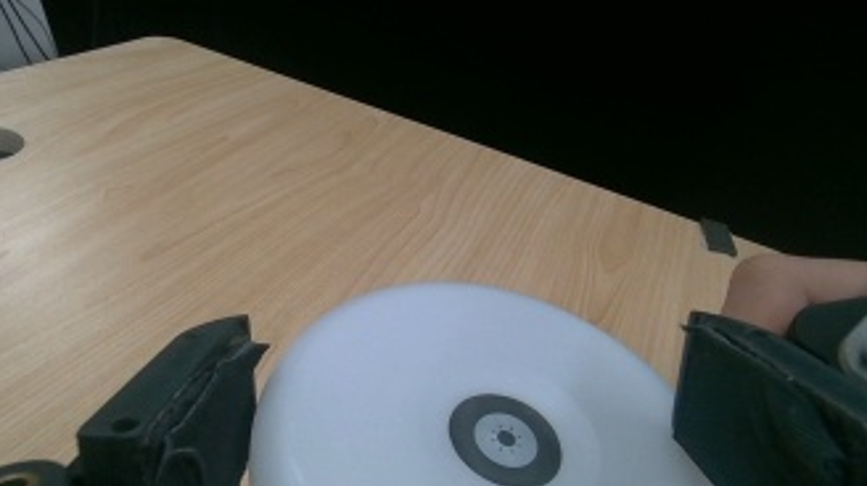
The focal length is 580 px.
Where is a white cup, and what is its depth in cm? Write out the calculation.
Position in the image: (492, 463)
Opposite edges: (252, 458), (688, 458)
Size in pixels = 688 - 252 = 436 px
True size ~ 6.8 cm
Depth = focal length * true size / size in pixels = 580 * 6.8 / 436 = 9.0 cm
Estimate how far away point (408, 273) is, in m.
0.326
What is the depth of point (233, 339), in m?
0.086
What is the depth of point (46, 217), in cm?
30.8
